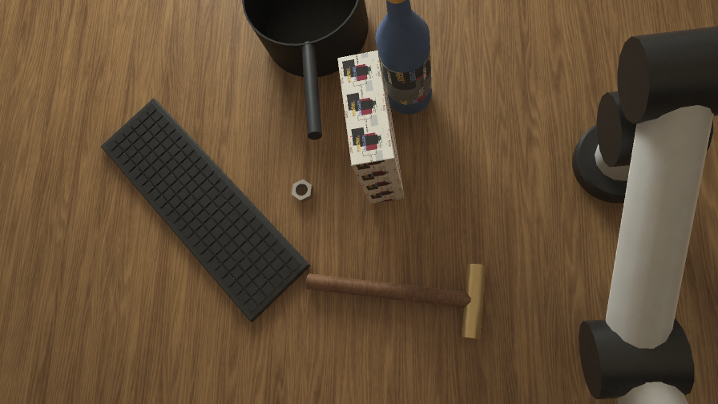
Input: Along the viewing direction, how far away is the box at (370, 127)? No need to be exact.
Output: 72 centimeters
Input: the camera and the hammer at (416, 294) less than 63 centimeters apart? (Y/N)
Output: N
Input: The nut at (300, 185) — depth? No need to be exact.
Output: 92 centimeters
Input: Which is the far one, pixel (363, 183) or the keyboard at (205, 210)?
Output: the keyboard at (205, 210)
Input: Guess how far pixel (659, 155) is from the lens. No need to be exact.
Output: 61 centimeters
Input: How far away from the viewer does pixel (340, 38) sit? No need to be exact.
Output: 90 centimeters
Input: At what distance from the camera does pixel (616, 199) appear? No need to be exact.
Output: 83 centimeters
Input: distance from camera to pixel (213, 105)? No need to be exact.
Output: 100 centimeters
